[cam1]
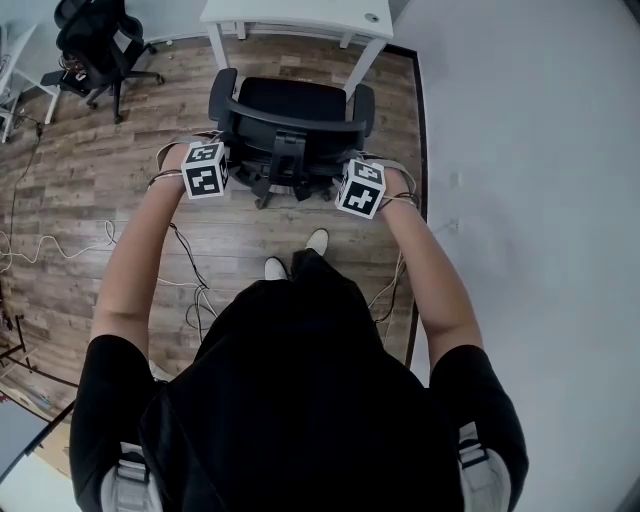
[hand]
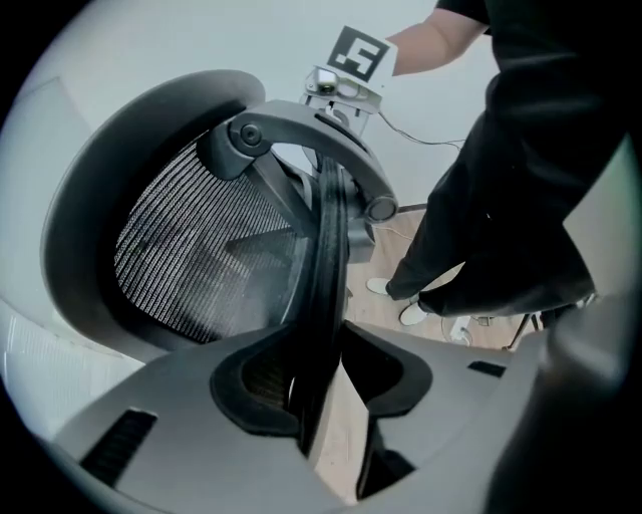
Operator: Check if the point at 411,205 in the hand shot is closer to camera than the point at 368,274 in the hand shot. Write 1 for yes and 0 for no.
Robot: 0
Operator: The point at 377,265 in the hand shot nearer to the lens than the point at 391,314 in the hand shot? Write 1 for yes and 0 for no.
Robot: 0
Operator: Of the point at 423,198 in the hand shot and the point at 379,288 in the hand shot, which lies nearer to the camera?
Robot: the point at 379,288 in the hand shot
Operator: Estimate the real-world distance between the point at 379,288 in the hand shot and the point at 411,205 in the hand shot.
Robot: 993 mm
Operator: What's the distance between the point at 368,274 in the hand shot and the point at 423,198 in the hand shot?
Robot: 1046 mm
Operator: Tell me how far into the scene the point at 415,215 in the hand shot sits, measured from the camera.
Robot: 1395 mm
